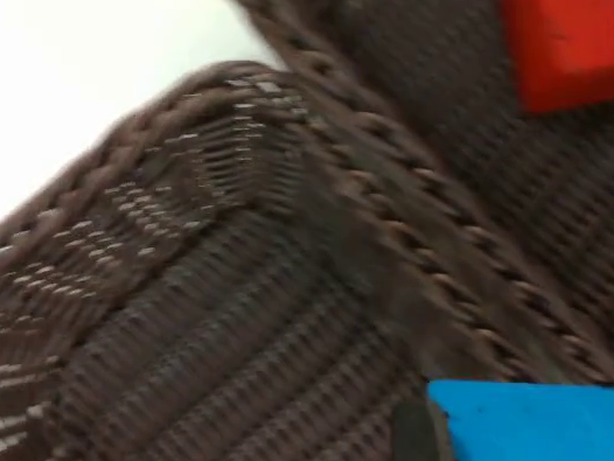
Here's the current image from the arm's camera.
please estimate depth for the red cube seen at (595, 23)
Roughly 23 cm from the viewpoint.
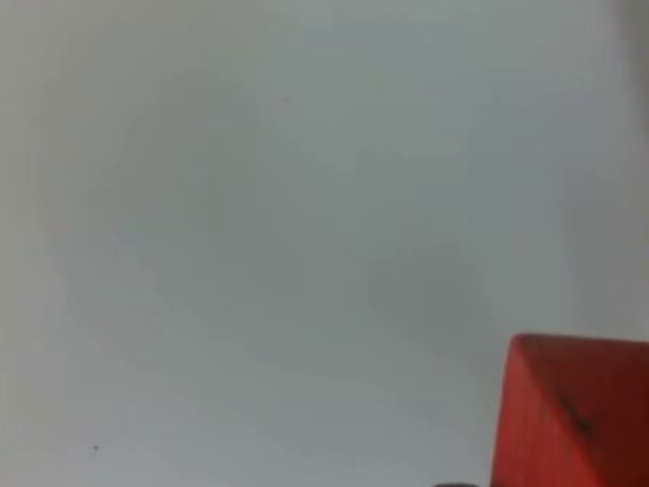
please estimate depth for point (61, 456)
Roughly 23 cm from the viewpoint.
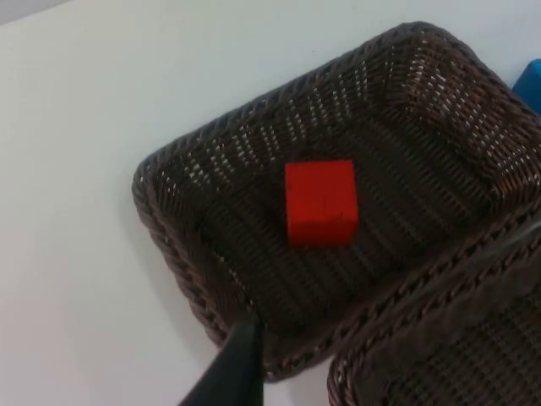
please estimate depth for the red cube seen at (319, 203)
Roughly 36 cm from the viewpoint.
